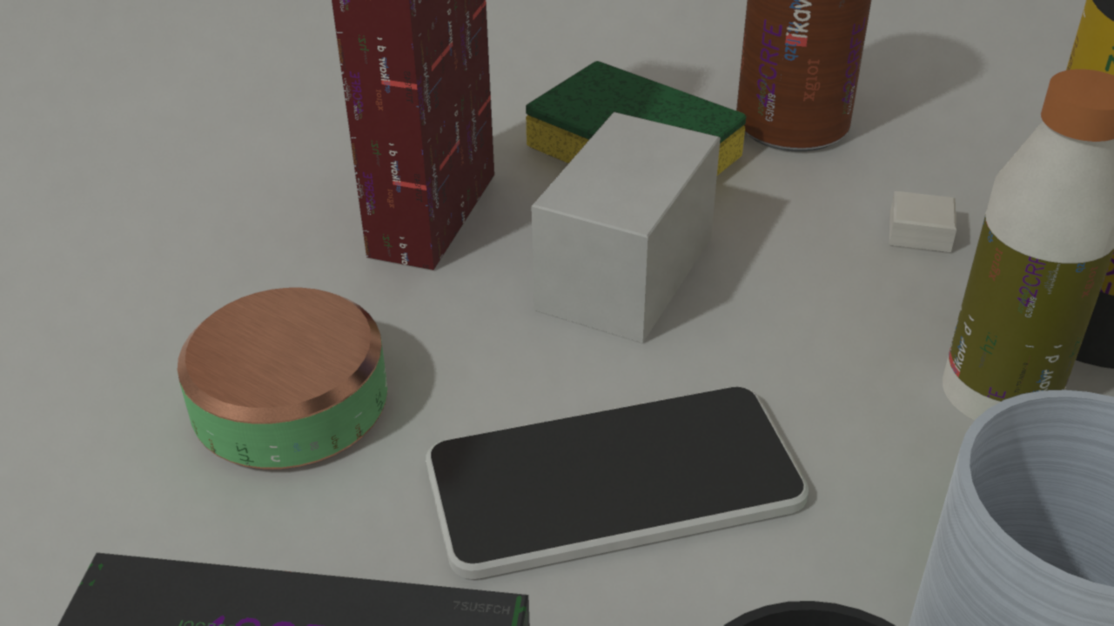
Check whether the distance from the camera to the bottle near <1039, 252> is below 66 centimeters.
Yes

Camera-to-spot at pixel <531, 73> range (centimetres)? Use a full sentence.
The spot at pixel <531, 73> lies at roughly 76.2 centimeters from the camera.

Is the spot at pixel <247, 288> more in the foreground than the spot at pixel <448, 547>?
No

How far away from the viewer does the can near <284, 377> sit (centimetres)? Use a full sentence.
From the look of it, the can near <284, 377> is 49.4 centimeters from the camera.

Let me know the depth of the phone near <610, 481>. In centimetres, please. Use a full sentence.
The phone near <610, 481> lies at roughly 48.5 centimeters from the camera.

Of the spot at pixel <1094, 120> and the spot at pixel <701, 409>, is the latter farther from the camera?
Yes

Camera-to-spot at pixel <194, 23> range (centimetres)? Use a full sentence.
The spot at pixel <194, 23> appears at a camera distance of 81.9 centimeters.

What's the depth to the spot at pixel <18, 575> (centimetres)? Use a full sentence.
In this image, the depth of the spot at pixel <18, 575> is roughly 46.2 centimeters.

